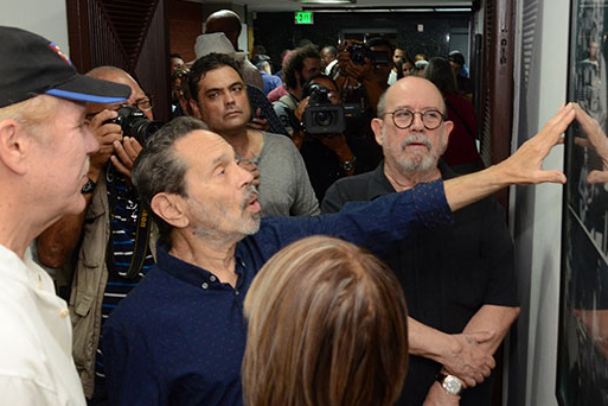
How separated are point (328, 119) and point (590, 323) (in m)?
2.06

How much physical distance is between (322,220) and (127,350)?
61cm

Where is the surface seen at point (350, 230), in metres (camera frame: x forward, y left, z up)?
(1.78, -0.12, -0.07)

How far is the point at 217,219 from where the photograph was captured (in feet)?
5.34

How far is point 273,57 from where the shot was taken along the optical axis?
14.9m

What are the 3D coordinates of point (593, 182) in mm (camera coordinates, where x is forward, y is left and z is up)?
(1118, -461, 33)

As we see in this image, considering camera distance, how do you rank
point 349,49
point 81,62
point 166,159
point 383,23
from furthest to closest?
point 383,23
point 349,49
point 81,62
point 166,159

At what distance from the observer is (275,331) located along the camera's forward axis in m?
0.93

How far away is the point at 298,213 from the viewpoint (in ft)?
8.58

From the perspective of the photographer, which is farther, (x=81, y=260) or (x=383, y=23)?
(x=383, y=23)

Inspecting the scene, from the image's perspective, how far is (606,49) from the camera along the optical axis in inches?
39.9

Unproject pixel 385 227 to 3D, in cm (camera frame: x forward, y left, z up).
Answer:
(172, -20, -6)

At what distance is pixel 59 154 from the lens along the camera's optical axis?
117 centimetres

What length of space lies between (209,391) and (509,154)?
1.65 metres

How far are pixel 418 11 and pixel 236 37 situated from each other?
11.4 m

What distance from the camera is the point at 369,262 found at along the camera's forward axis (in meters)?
0.97

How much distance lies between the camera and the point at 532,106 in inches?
86.8

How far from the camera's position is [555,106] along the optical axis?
174 centimetres

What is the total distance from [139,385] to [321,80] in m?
2.21

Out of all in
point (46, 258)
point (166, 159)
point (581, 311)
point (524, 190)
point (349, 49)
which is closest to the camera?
point (581, 311)

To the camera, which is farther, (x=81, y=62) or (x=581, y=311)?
(x=81, y=62)

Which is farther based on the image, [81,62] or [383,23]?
[383,23]

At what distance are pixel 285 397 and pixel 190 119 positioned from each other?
1.06 metres
